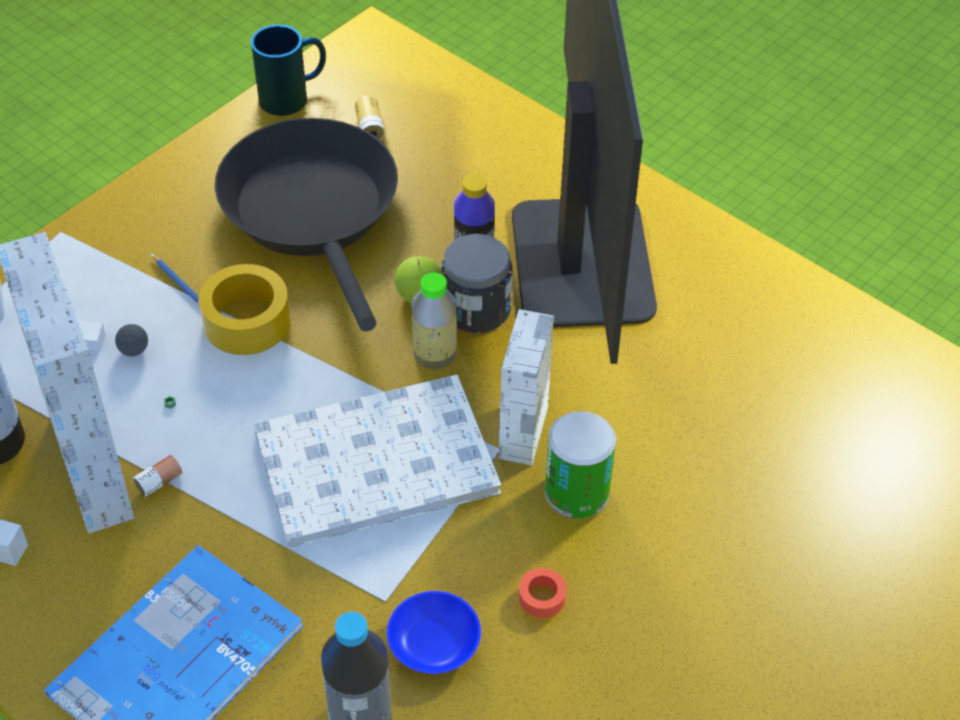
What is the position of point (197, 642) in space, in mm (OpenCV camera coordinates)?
(-299, 299, 1715)

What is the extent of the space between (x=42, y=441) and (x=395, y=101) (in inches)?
28.35

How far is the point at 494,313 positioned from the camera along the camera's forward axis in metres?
1.986

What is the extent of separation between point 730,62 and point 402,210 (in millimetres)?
1371

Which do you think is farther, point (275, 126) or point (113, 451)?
point (275, 126)

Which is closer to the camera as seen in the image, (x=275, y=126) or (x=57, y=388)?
(x=57, y=388)

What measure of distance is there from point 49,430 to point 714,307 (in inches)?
32.59

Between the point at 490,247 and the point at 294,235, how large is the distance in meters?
0.291

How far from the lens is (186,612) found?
1.738 m

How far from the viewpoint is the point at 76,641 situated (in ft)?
5.673

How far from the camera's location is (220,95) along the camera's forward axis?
3.227 m

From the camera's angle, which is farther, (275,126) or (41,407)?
(275,126)

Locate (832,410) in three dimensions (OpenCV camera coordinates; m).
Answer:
(0.422, 0.060, 1.939)

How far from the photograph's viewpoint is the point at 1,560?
1.790 meters

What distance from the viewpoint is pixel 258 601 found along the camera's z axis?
174.7cm

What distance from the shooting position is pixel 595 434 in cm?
177.5

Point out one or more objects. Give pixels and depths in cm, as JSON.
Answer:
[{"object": "bottle", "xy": [434, 323], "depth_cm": 191.0}]

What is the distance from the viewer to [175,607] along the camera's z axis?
5.714 feet
